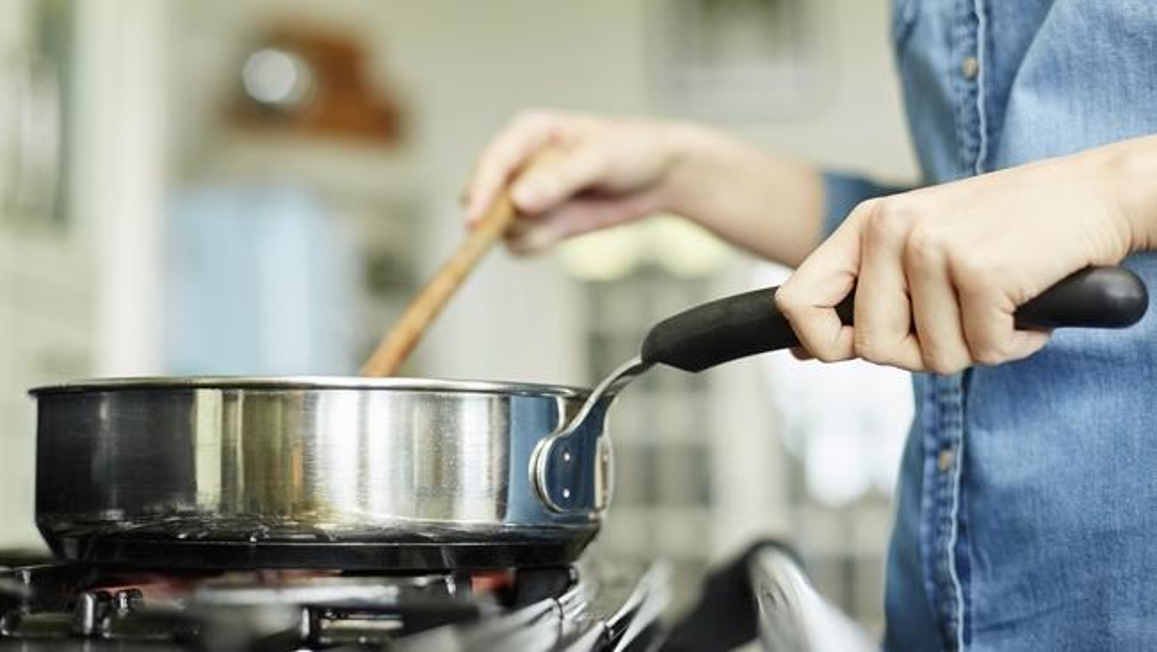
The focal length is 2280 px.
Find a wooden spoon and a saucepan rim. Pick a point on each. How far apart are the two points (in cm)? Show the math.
Wooden spoon: at (440, 291), depth ≈ 118.2 cm
Saucepan rim: at (307, 387), depth ≈ 88.8 cm
Gap in the image plane ≈ 5.4 cm
Depth gap = 118.2 - 88.8 = 29.4 cm
Total distance = √(gap in the image plane² + depth gap²) = √(5.4² + 29.4²) = 29.9 cm
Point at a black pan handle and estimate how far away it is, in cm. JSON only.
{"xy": [775, 332], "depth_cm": 86.5}
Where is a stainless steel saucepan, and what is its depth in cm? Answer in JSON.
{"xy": [388, 455], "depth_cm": 89.0}
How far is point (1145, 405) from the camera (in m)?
0.93
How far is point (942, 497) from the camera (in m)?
1.01
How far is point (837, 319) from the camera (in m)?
0.84
